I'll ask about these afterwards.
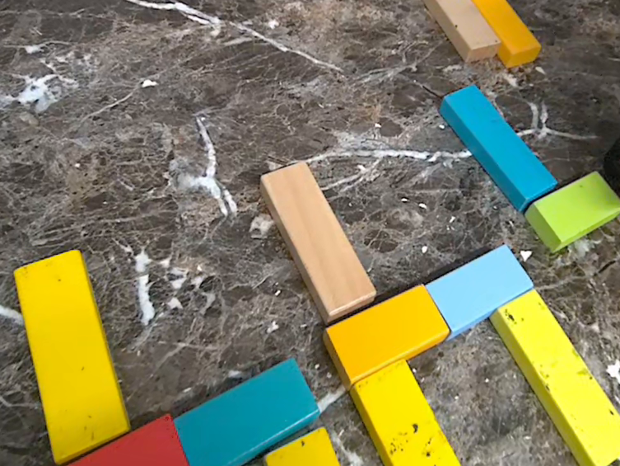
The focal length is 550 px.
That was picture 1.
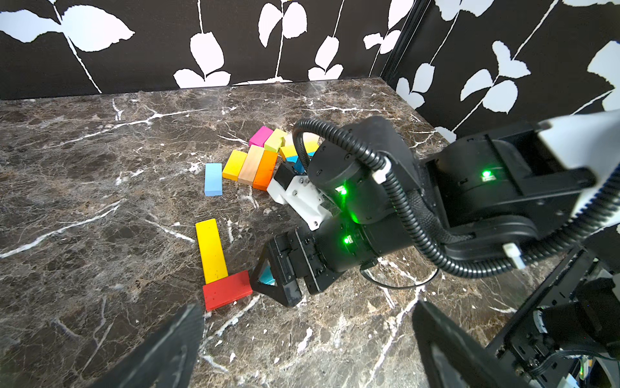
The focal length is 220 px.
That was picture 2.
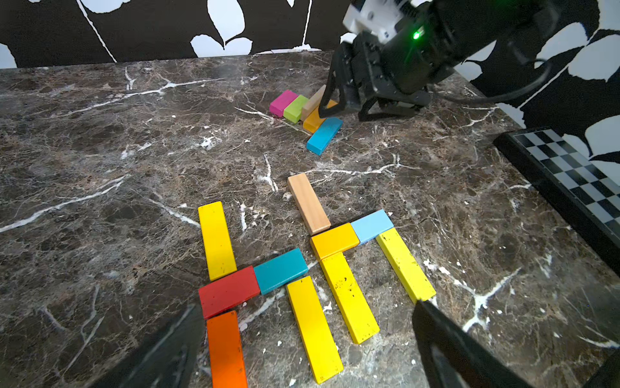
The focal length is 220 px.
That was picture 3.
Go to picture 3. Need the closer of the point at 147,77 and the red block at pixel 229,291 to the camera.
red block at pixel 229,291
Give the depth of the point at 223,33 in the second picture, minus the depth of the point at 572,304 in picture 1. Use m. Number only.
0.212
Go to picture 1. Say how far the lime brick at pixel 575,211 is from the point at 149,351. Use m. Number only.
0.257
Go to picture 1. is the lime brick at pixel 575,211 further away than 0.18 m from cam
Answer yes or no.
yes
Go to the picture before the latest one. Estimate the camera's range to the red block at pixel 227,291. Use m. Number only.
0.290
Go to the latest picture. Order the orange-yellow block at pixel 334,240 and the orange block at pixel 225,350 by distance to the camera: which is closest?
orange block
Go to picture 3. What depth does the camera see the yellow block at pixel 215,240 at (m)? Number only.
0.264
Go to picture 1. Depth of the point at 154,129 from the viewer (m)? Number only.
0.351
